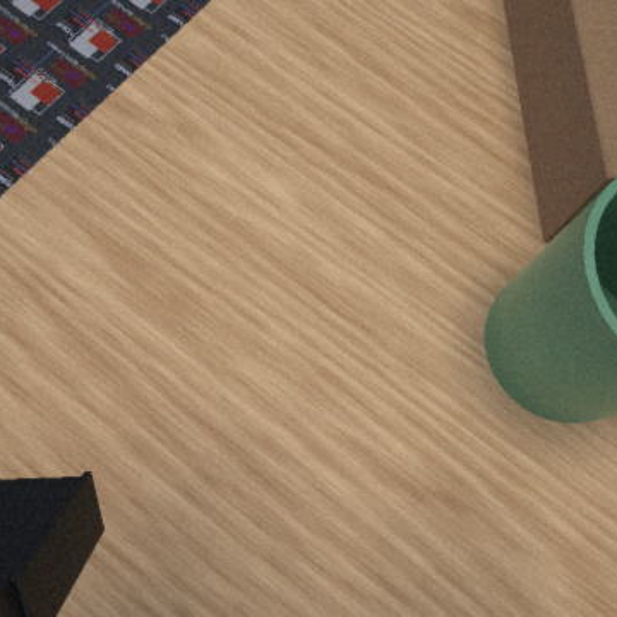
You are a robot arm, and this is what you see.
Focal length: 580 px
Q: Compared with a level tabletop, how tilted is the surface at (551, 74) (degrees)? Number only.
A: 90
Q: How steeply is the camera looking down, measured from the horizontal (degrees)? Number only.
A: 74
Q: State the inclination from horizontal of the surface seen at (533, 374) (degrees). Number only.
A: 90
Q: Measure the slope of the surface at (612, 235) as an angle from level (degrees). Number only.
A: 90
